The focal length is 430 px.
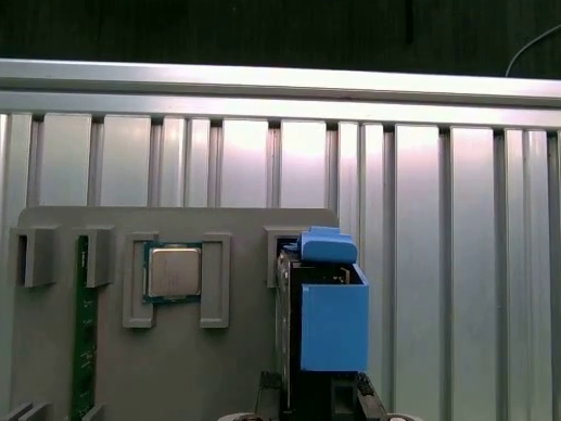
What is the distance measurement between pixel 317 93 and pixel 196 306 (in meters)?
0.164

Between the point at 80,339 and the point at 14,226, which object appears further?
the point at 14,226

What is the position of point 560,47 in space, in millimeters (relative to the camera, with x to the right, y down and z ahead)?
(781, -455, 1164)

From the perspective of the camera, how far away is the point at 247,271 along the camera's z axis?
27.9 centimetres

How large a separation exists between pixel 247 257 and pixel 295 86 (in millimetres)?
121

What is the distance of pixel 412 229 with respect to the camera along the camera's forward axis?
0.969 feet

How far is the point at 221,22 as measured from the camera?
111.8cm

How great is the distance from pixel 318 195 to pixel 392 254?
6.5 centimetres

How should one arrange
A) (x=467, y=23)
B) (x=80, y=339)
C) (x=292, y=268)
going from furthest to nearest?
(x=467, y=23), (x=80, y=339), (x=292, y=268)

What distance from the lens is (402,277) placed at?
0.293 meters

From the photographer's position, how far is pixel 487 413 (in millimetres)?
290

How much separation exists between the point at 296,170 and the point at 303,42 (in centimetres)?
92.9

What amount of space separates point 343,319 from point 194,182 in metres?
0.192

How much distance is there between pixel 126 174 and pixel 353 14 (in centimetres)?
102.7

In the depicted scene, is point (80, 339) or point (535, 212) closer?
point (80, 339)

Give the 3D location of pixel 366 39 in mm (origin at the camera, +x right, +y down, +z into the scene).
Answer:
(229, -456, 1132)

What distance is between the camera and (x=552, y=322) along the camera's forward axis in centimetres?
29.7

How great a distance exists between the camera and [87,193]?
0.284 metres

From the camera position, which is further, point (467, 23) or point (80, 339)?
point (467, 23)

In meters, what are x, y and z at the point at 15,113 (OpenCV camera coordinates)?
(-0.176, -0.065, 0.286)

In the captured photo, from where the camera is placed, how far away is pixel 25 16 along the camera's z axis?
3.620ft

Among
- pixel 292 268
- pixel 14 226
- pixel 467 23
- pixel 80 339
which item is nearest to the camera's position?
pixel 292 268

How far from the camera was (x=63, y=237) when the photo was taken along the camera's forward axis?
0.271 m
